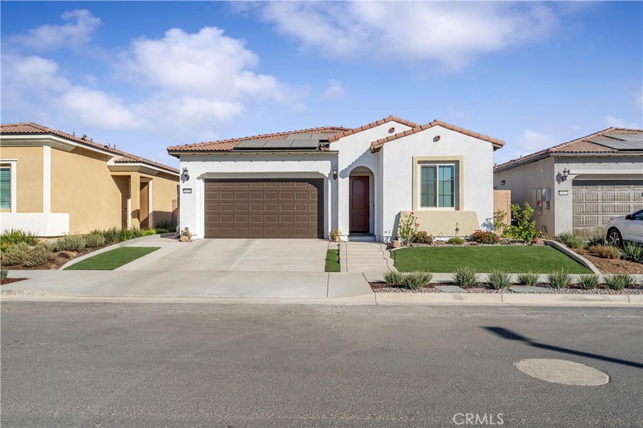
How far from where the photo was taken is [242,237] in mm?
18062

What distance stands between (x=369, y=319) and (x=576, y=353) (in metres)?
3.11

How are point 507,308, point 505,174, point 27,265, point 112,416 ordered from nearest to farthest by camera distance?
1. point 112,416
2. point 507,308
3. point 27,265
4. point 505,174

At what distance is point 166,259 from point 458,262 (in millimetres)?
8989

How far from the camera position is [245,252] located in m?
15.2

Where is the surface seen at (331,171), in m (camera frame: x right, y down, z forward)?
(0.41, -1.66, 17.70)

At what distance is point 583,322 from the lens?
24.7 ft

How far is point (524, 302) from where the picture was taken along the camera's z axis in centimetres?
941

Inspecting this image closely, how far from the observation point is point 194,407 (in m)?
4.14

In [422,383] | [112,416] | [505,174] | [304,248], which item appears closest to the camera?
[112,416]

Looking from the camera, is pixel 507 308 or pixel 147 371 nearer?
pixel 147 371

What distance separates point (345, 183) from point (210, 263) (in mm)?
6400

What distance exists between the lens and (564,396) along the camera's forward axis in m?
4.41

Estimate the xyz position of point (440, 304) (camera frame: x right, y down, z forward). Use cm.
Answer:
(242, 183, 918)

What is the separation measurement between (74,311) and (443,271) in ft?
29.2

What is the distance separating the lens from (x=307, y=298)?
9586 millimetres

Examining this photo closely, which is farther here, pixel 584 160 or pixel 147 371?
pixel 584 160

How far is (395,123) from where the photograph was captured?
1853 centimetres

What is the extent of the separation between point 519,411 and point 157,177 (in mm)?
22237

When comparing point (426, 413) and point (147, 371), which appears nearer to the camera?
point (426, 413)

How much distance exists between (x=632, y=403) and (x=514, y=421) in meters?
1.31

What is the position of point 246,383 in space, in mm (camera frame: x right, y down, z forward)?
(-782, 1771, 4703)

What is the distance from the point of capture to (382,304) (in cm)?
920
